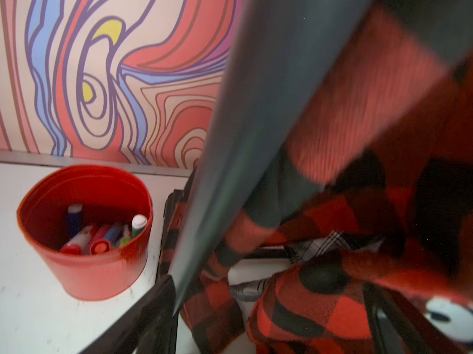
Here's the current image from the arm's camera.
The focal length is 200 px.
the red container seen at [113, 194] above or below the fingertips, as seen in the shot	above
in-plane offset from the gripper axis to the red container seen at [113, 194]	left by 0.197 meters, then down by 0.054 meters
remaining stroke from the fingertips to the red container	0.162 meters
